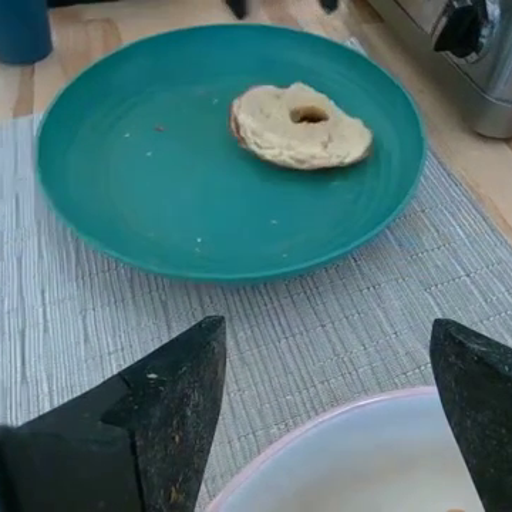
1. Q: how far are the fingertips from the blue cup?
About 17.0 inches.
